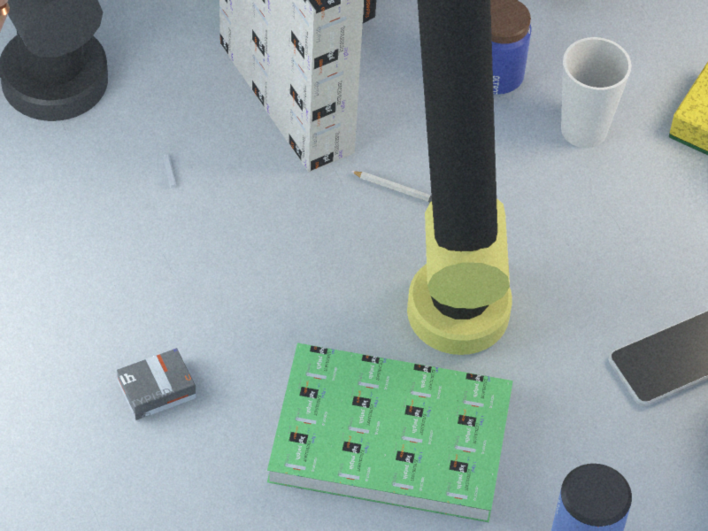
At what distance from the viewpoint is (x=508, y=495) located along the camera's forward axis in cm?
216.9

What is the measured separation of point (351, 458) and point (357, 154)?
0.397 m

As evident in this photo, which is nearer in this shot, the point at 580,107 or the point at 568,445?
the point at 568,445

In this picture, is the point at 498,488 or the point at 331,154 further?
the point at 331,154

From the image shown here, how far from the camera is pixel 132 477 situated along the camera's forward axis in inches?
85.23

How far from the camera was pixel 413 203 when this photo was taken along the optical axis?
2.369 metres

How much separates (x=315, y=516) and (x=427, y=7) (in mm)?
550

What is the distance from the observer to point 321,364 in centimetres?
221.9

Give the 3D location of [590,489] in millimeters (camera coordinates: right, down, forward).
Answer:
(219, 207, 2036)

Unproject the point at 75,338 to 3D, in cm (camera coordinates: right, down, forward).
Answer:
(-28.5, 7.5, 225.5)

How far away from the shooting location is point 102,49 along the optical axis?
95.81 inches

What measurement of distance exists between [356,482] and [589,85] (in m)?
0.553

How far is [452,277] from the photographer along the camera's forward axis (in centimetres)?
215.8

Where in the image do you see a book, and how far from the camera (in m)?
(390, 432), 2.176 m

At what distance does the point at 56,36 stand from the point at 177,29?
218 millimetres

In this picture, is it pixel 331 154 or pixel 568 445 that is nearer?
pixel 568 445

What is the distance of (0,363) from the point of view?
2.234 m

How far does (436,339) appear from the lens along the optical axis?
2244 mm
